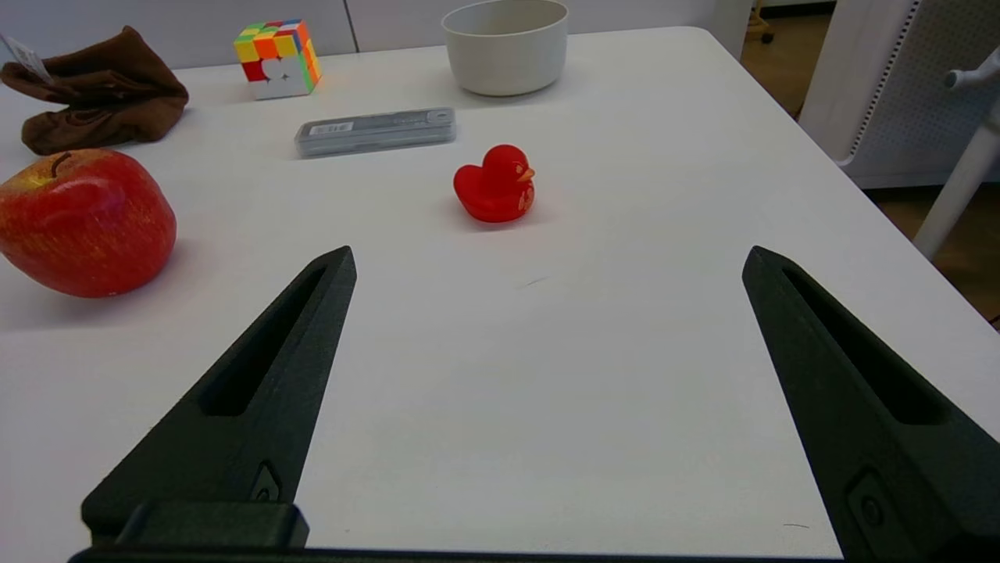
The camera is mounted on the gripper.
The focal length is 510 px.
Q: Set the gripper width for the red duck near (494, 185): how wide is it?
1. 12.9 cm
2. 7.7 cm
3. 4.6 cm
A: 3
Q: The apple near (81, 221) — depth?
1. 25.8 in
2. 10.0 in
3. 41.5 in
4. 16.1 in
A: 2
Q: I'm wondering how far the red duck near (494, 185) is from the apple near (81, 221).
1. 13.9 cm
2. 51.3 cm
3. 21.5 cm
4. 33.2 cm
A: 3
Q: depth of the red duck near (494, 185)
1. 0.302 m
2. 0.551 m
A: 1
